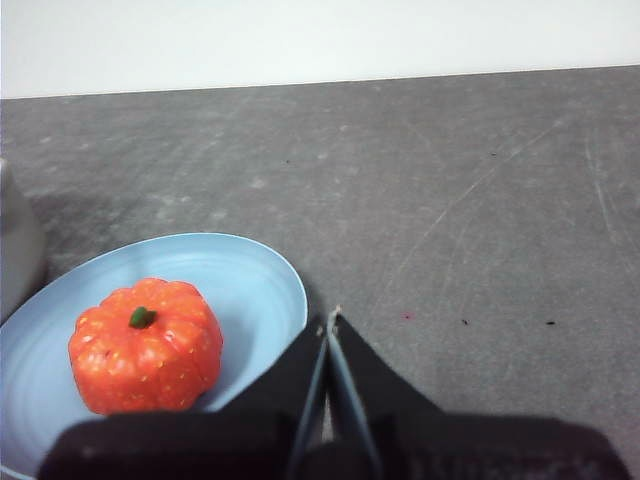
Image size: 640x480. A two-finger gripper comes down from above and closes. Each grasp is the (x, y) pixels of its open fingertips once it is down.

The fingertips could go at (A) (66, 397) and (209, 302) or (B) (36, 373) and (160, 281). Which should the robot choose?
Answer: A

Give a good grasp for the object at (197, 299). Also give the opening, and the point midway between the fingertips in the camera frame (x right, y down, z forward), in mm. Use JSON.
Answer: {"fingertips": [[64, 393], [222, 313]], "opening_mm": 90, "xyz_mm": [-102, 64, 257]}

